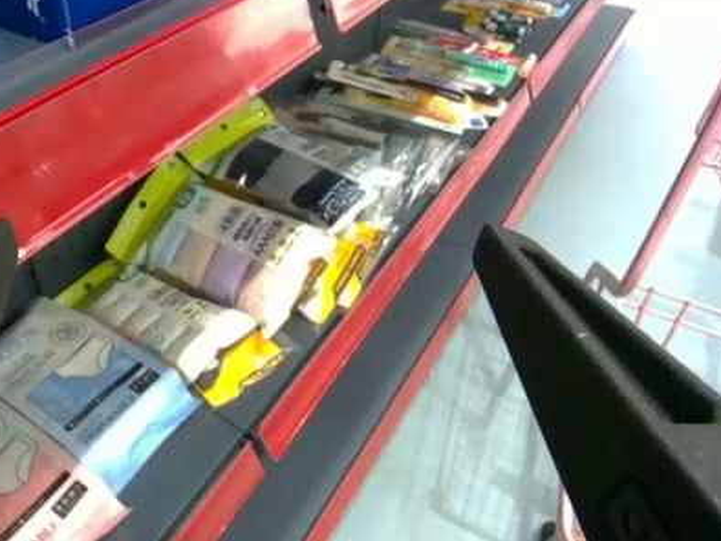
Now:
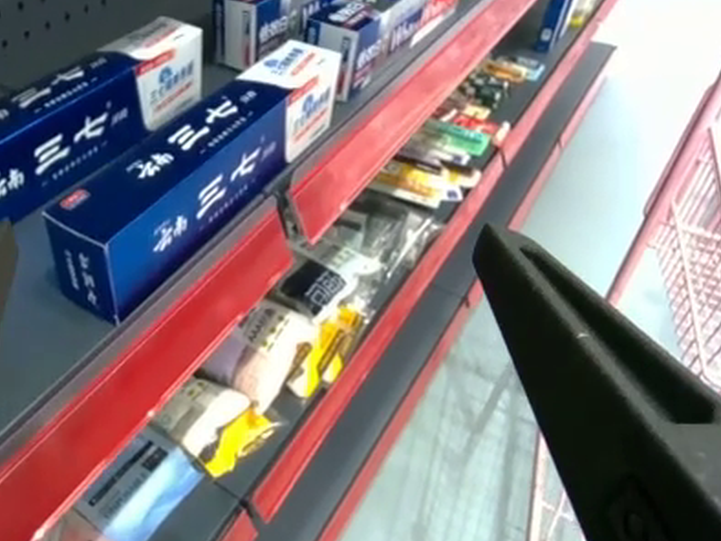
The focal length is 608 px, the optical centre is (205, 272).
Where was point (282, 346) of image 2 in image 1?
[293, 261]
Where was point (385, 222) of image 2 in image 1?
[406, 140]
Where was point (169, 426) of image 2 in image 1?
[162, 347]
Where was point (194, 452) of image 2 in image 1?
[191, 376]
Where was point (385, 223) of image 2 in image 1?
[406, 142]
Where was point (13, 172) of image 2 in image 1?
out of view
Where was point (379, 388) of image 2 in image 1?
[394, 343]
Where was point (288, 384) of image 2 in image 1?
[299, 307]
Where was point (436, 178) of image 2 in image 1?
[459, 105]
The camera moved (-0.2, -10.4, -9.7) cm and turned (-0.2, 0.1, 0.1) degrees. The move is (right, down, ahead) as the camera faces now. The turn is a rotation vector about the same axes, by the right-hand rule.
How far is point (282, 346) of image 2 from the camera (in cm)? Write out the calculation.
Same point in image 1: (293, 261)
Lens distortion: small
With the camera's turn undone = (293, 261) rotated by (0.2, -0.1, -0.1) degrees = (292, 259)
Shift in y = 259 - 346 = -87 px
Pixels from centre = 259 - 272 = -13 px
Depth = (focal length * move down - pixels from centre * move ahead) / shift = (608 * (-10.4) - (-13) * (-9.7)) / (-87) = (-6323.2 - 126.1) / (-87) = -6449.3 / (-87) = 74.1 cm
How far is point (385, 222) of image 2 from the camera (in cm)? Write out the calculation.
Same point in image 1: (406, 140)
Lens distortion: small
With the camera's turn undone = (406, 140) rotated by (0.2, -0.1, -0.1) degrees = (405, 138)
Shift in y = 138 - 222 = -84 px
Pixels from centre = 138 - 272 = -134 px
Depth = (focal length * move down - pixels from centre * move ahead) / shift = (608 * (-10.4) - (-134) * (-9.7)) / (-84) = (-6323.2 - 1299.8) / (-84) = -7623 / (-84) = 90.8 cm
